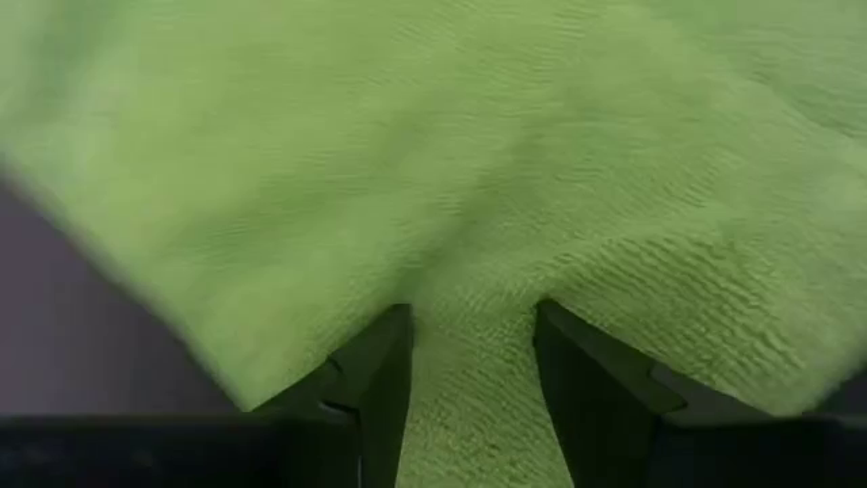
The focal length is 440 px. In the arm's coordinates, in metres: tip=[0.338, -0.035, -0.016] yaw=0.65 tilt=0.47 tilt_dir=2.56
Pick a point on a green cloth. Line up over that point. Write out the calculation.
Green cloth: at (312, 160)
Spot straight below the gripper: (478, 320)
Error right in the picture ≈ -0.043 m
Error up in the picture ≈ 0.041 m
Picture right, in the arm's axes = (cos(yaw), sin(yaw)) = (cos(0.65), sin(0.65)) = (0.796, 0.605)
Picture up, in the arm's axes = (-sin(yaw), cos(yaw)) = (-0.605, 0.796)
Move = error right × picture right + error up × picture up = -0.043 × (0.796, 0.605) + 0.041 × (-0.605, 0.796) = (-0.059, 0.007) m
Target = tip + move = (0.338, -0.035) + (-0.059, 0.007) = (0.279, -0.028) m
Distance to move = √((-0.059)² + 0.007²) = 0.059 m
Lined up before the move (within 0.02 m)? 0.059 ≥ 0.02, so no
